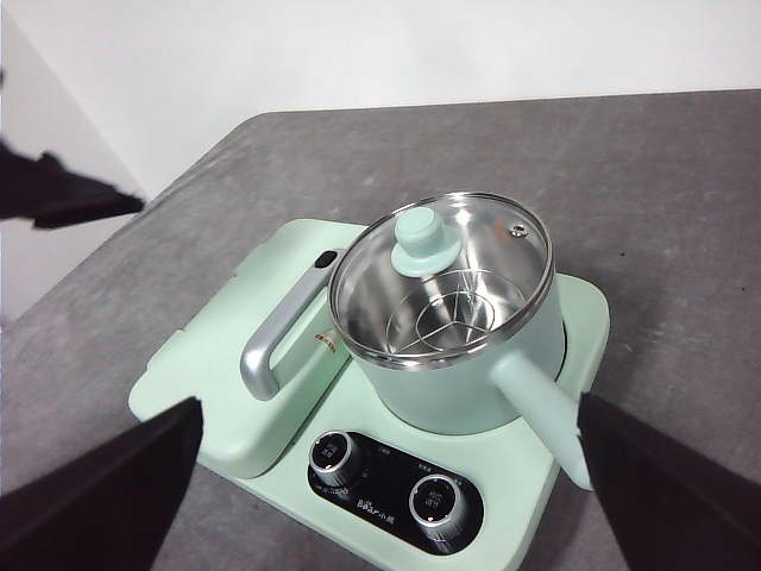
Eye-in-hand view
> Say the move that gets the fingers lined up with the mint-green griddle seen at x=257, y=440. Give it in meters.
left by 0.097m / down by 0.175m
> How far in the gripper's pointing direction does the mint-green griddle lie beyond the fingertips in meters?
approximately 0.218m
